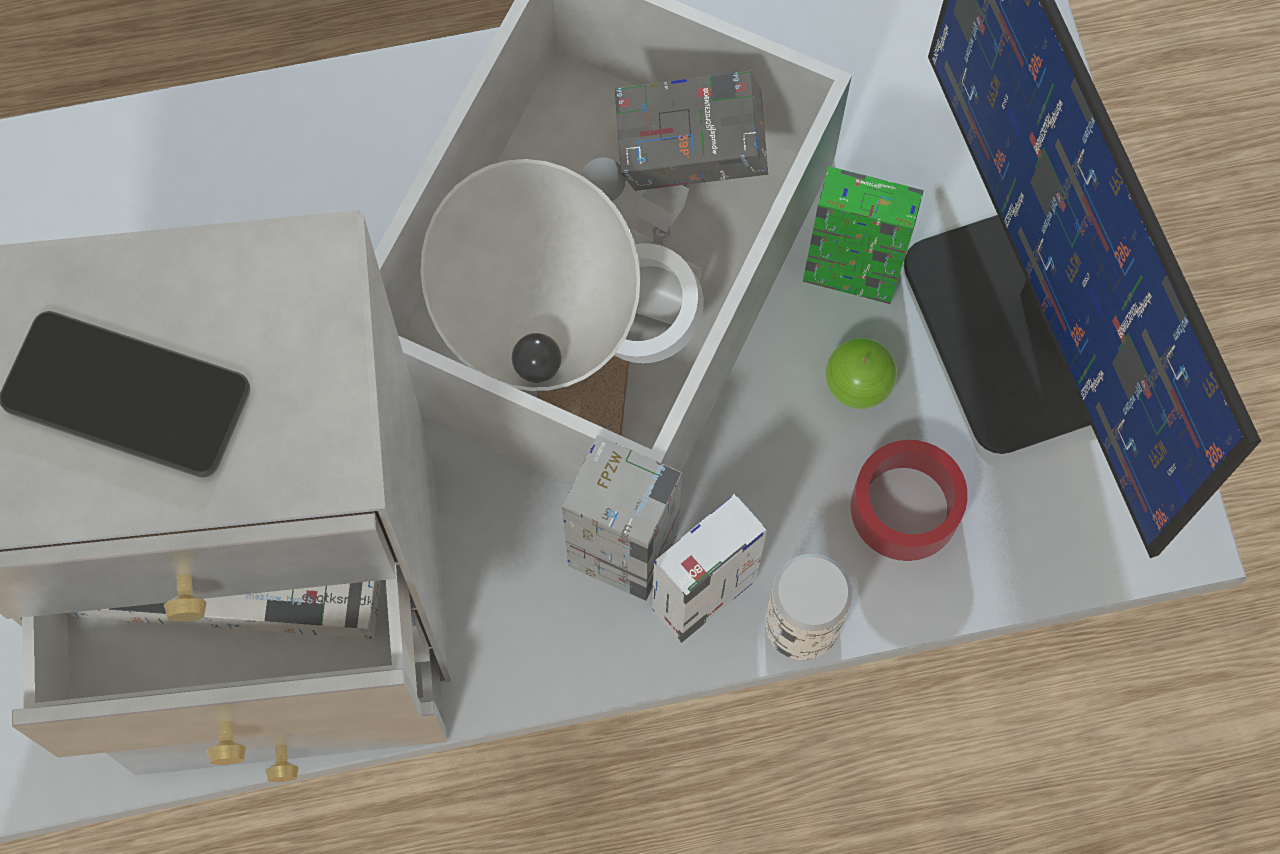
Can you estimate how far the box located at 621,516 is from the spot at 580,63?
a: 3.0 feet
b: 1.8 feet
b
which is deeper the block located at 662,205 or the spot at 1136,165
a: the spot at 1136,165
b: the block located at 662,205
a
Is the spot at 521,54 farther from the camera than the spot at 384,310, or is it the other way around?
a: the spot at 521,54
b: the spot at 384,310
a
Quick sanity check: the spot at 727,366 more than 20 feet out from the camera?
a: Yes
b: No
b
